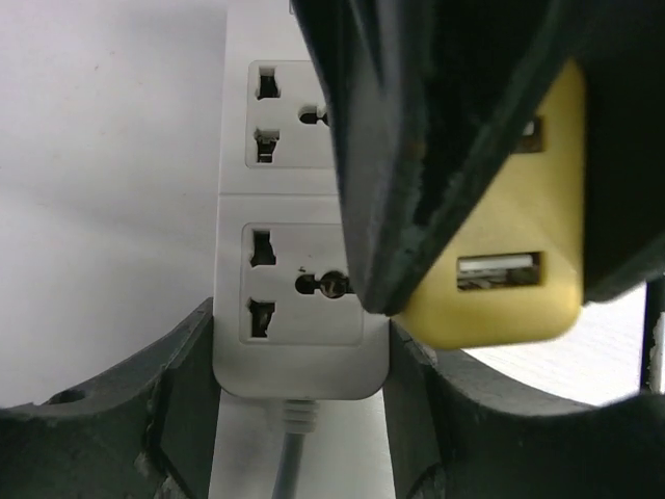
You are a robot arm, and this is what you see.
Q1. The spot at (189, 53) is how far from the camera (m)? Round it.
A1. roughly 0.18 m

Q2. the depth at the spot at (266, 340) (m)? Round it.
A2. roughly 0.12 m

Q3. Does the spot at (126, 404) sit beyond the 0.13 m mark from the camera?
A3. no

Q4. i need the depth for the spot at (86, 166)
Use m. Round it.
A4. roughly 0.16 m

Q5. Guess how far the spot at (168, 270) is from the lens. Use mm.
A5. roughly 152 mm

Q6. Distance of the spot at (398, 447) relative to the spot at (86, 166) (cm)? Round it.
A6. roughly 14 cm

